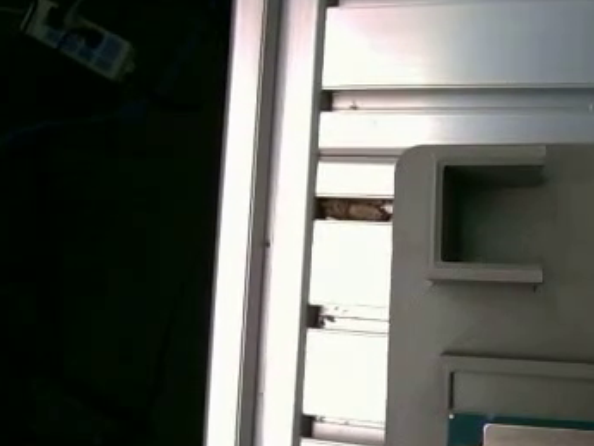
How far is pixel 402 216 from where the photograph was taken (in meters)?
0.234

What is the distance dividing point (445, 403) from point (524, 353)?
0.099ft

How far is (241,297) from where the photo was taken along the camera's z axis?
0.250 meters

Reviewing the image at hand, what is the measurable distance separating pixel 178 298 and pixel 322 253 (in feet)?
2.906

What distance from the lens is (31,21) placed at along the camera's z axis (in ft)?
4.068

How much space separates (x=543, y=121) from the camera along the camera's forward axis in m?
0.231

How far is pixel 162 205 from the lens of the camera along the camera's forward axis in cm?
113.0

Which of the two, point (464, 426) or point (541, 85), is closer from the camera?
point (464, 426)

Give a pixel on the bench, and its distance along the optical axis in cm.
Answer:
(587, 18), 22.9 cm

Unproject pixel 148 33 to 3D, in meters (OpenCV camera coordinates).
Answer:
(-0.250, -0.318, 1.170)

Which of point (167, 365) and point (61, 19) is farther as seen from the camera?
point (61, 19)

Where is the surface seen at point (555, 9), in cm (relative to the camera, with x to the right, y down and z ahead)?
(8.8, -7.2, 23.2)

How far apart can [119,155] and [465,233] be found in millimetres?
1006

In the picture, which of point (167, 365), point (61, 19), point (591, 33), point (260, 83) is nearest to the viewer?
point (591, 33)

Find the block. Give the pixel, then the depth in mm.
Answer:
(587, 259), 216 mm

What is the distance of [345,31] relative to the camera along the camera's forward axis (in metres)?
0.254

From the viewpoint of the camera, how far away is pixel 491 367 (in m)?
0.216

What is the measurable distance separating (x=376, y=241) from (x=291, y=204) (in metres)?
0.034

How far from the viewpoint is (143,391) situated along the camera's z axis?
1.104 metres
